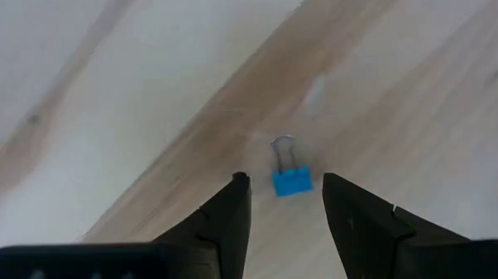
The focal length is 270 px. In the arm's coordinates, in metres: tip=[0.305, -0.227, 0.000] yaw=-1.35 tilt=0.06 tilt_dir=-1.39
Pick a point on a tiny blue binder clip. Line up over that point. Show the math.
Tiny blue binder clip: at (291, 182)
Where the gripper would land: (285, 179)
Offset right in the picture: about 0.003 m
Offset up in the picture: about -0.002 m
Picture right, in the arm's axes = (cos(yaw), sin(yaw)) = (cos(-1.35), sin(-1.35)) = (0.219, -0.976)
Picture up, in the arm's axes = (-sin(yaw), cos(yaw)) = (0.976, 0.219)
Move = offset right * picture right + offset up * picture up = 0.003 * (0.219, -0.976) + (-0.002) * (0.976, 0.219) = (-0.001, -0.003) m
Target = tip + move = (0.305, -0.227) + (-0.001, -0.003) = (0.304, -0.230) m
Distance to move = sqrt((-0.001)^2 + (-0.003)^2) = 0.003 m
Lined up before the move (within 0.02 m)? 0.003 < 0.02, so yes
